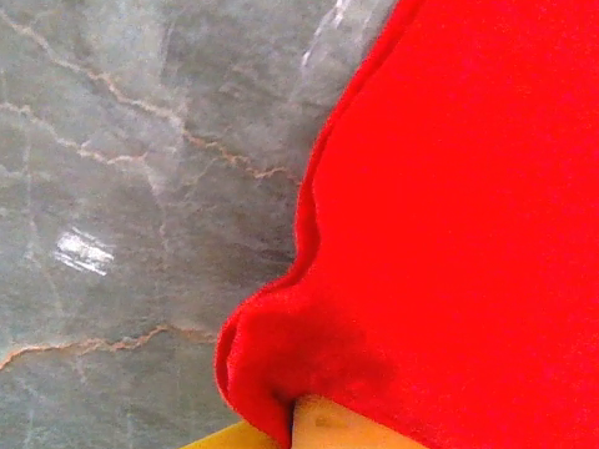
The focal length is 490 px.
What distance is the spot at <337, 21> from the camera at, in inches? 3.0
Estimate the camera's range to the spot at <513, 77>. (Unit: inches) 3.1
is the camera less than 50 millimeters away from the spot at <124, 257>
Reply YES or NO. NO
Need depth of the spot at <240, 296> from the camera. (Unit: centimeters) 8.9
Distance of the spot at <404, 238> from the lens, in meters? 0.085
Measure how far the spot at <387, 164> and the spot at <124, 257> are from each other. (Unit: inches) 1.9
